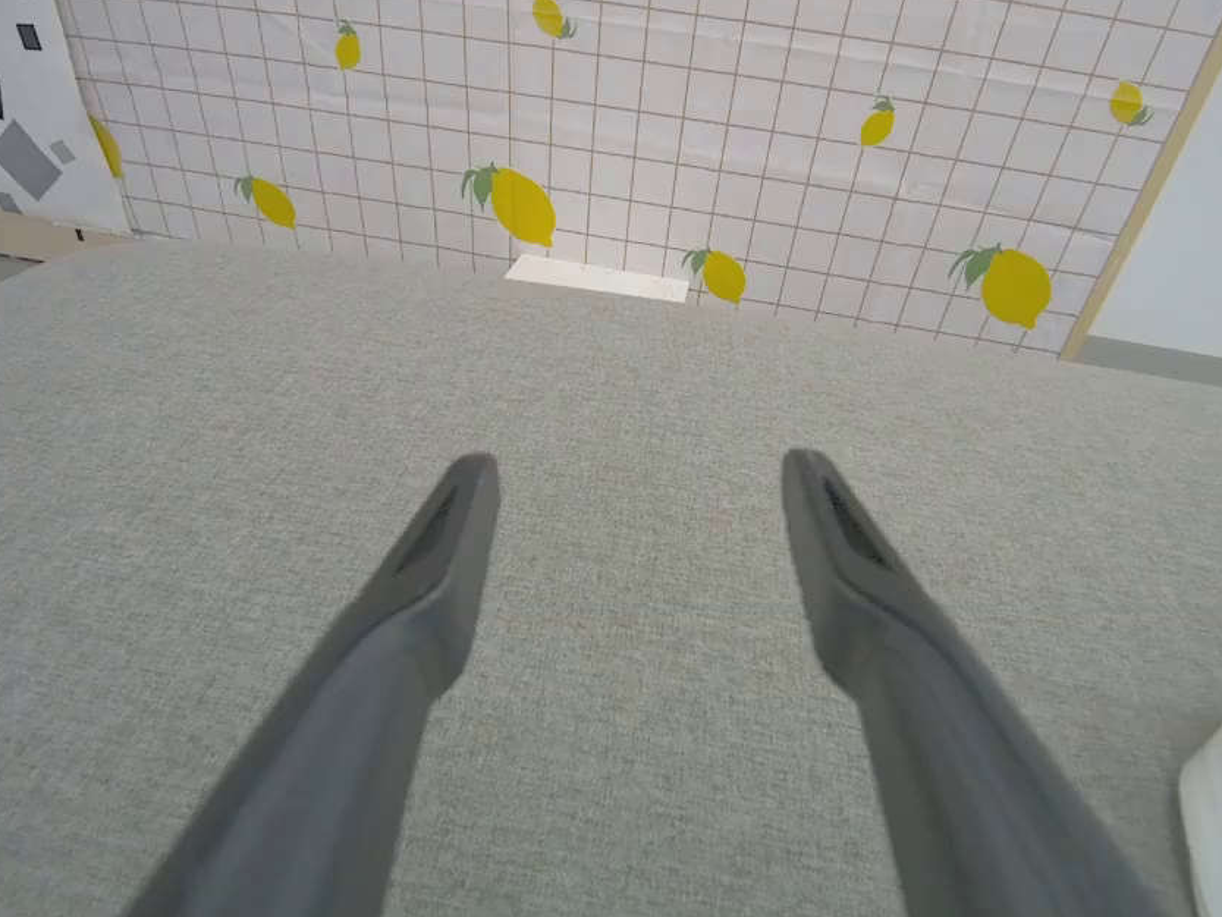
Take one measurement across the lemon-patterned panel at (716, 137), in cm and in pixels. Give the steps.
True span ~ 119.2 cm
Endpoints: (113, 137), (1174, 137)
Span in pixels = 1174 - 113 = 1061 px
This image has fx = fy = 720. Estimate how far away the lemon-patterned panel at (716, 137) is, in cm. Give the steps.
Distance = focal length * true span / span in pixels = 720 * 119.2 / 1061 = 80.9 cm
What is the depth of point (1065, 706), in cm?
20.4
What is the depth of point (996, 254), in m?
0.783
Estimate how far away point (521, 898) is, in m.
0.156
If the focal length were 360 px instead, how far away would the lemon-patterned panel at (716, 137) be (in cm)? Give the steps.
Distance = focal length * true span / span in pixels = 360 * 119.2 / 1061 = 40.4 cm
